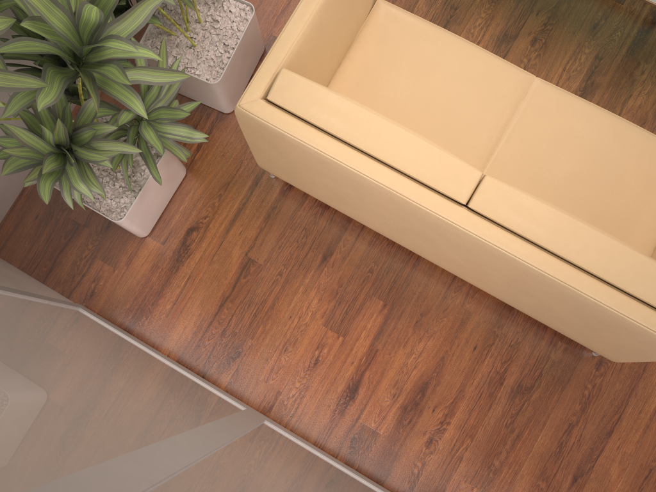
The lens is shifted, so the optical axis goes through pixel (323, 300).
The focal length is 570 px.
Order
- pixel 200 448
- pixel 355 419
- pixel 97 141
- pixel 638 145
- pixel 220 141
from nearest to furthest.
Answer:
pixel 200 448
pixel 97 141
pixel 638 145
pixel 355 419
pixel 220 141

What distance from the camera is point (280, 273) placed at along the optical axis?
2.75 metres

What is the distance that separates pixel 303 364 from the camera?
2.69 meters

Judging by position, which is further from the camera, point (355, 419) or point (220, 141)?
point (220, 141)

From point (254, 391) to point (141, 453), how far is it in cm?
144

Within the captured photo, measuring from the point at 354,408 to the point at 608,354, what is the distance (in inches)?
44.0

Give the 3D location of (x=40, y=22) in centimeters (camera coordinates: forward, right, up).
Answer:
(137, -69, 67)

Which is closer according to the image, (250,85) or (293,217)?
(250,85)

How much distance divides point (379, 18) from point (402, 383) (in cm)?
162

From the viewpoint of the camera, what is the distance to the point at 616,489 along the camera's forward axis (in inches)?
100

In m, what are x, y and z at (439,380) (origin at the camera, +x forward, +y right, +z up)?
(2.65, 0.54, -0.37)

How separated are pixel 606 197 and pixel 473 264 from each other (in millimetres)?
626

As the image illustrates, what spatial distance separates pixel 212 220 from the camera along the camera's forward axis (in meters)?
2.80

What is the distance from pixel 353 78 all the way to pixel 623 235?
1285 millimetres

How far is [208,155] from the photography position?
284 cm

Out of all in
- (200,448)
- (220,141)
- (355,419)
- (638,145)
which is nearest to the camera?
(200,448)

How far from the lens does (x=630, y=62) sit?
9.12ft

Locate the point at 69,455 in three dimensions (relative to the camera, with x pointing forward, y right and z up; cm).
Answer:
(105, -47, -29)

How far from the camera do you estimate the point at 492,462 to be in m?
2.59

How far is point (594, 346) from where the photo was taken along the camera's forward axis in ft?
7.72

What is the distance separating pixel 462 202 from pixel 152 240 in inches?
62.6

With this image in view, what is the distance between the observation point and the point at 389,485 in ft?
8.54

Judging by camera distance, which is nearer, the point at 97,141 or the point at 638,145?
the point at 97,141
